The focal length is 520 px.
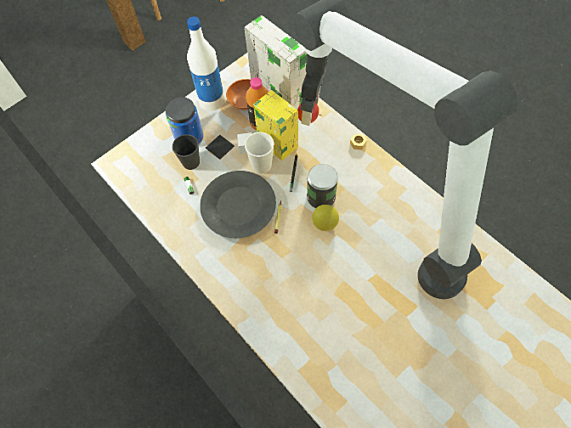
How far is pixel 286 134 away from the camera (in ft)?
4.394

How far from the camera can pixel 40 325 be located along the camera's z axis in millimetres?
2155

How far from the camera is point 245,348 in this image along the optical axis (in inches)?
82.51

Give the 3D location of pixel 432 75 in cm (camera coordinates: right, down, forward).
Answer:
(23.6, -22.3, 85.4)

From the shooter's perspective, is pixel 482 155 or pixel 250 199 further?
pixel 250 199

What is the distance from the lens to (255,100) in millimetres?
1361

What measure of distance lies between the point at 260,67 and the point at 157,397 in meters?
1.334

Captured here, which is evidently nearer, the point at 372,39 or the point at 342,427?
the point at 372,39

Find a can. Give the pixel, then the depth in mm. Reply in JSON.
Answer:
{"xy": [321, 185], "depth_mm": 1260}

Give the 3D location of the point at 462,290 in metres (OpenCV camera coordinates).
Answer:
(0.414, 0.178, 1.251)

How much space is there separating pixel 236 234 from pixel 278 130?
282 millimetres

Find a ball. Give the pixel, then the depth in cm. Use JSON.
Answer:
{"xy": [325, 217], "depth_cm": 127.3}

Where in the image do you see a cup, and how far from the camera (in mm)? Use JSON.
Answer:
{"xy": [186, 148], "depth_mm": 1411}

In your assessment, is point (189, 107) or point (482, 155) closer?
point (482, 155)

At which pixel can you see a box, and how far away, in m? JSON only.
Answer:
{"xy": [278, 123], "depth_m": 1.280}

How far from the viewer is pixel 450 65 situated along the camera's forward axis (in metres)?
2.713

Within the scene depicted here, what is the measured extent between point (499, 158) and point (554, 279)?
0.598 meters

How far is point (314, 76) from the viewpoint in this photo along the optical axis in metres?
1.212

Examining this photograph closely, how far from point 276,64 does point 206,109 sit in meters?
0.267

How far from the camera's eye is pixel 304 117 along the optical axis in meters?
1.331

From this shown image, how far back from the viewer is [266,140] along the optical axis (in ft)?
4.464
